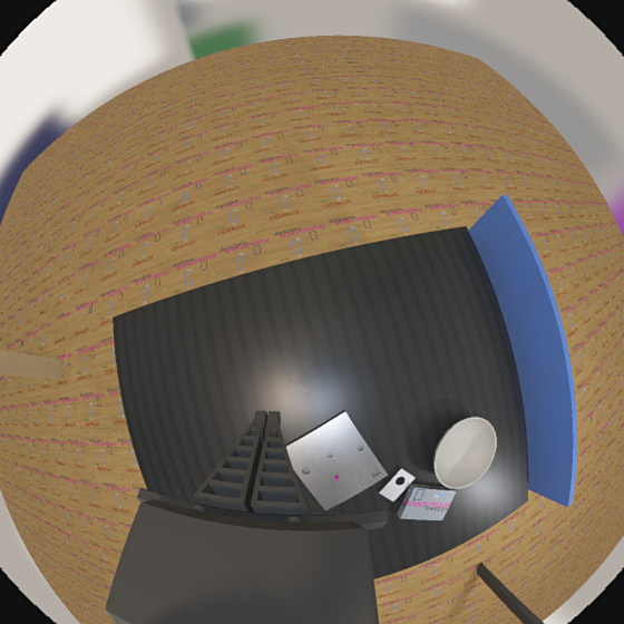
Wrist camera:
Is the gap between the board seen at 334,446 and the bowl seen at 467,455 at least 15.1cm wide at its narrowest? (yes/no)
no
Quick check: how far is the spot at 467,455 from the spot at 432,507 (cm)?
13.2cm
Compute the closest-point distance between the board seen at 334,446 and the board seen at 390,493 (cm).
1.9cm
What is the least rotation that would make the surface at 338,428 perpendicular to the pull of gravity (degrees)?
0 degrees
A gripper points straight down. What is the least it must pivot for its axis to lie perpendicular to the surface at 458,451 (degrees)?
0 degrees
